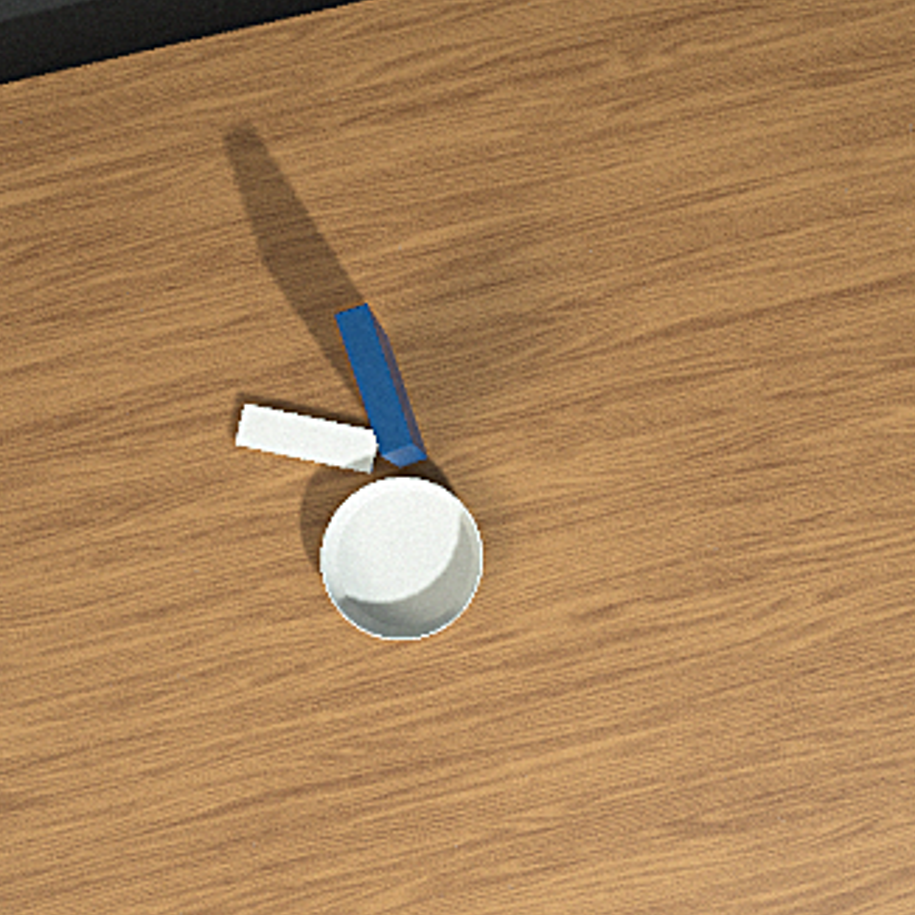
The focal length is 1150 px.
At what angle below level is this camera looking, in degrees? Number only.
85
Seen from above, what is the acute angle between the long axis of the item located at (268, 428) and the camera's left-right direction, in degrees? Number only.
12
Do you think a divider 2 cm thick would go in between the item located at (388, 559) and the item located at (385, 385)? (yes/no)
No
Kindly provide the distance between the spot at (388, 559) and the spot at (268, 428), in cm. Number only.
13
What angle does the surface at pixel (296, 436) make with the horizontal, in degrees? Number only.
0
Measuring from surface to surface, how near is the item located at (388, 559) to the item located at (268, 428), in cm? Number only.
1
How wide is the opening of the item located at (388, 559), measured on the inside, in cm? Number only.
11
